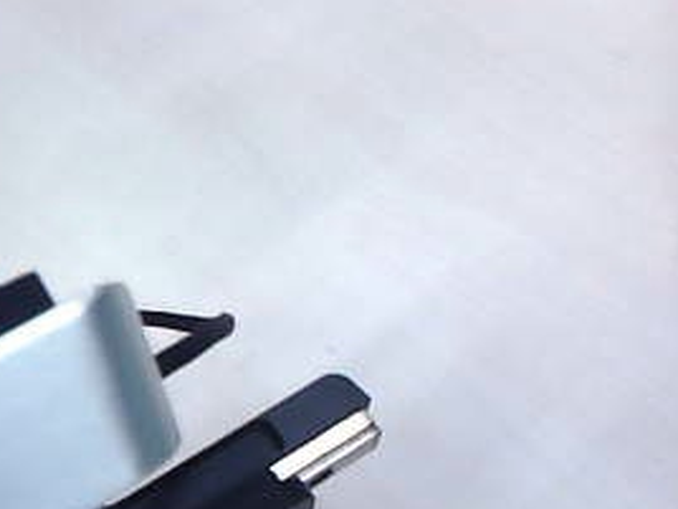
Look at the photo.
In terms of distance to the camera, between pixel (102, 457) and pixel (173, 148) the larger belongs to pixel (173, 148).
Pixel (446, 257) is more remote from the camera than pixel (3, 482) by two hundred twenty-one millimetres.
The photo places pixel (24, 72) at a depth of four hundred eighteen millimetres.
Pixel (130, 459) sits one hundred twenty millimetres from the camera.
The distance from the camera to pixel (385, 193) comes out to three hundred fifty-four millimetres.
